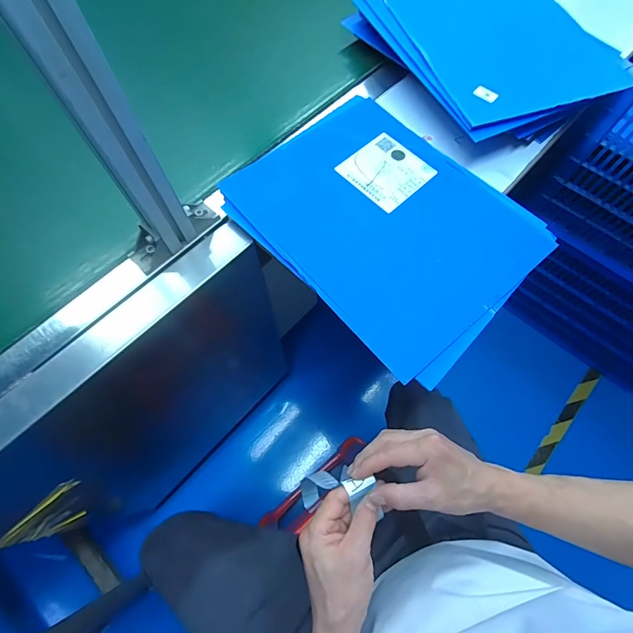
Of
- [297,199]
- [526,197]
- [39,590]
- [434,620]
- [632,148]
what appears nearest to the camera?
[434,620]

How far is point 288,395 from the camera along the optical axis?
119.1 centimetres

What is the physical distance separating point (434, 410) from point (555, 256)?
2.135ft

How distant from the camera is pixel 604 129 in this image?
714mm

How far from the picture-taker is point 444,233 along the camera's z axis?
0.445 m

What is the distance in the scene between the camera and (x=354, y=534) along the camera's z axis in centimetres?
35.2

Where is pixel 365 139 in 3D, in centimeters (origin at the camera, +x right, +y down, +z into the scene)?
(7.0, -25.1, 50.9)

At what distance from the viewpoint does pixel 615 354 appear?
1.124 metres

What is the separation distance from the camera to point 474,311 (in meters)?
0.409

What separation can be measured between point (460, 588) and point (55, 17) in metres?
0.555

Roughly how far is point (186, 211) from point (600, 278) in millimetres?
1053

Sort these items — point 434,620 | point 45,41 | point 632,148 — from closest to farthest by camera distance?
point 45,41
point 434,620
point 632,148

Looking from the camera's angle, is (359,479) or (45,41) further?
(359,479)

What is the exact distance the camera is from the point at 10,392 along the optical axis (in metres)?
0.397

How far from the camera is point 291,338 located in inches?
46.10

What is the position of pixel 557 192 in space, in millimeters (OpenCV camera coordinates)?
(589, -304, 870)

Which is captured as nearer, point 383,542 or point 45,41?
point 45,41

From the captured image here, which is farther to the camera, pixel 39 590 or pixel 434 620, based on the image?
pixel 39 590

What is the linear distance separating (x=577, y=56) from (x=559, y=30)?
58 millimetres

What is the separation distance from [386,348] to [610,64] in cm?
57.9

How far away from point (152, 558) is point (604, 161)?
113.4cm

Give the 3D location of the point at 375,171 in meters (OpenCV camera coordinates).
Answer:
(0.080, -0.195, 0.484)

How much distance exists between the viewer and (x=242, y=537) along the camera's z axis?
22.46 inches
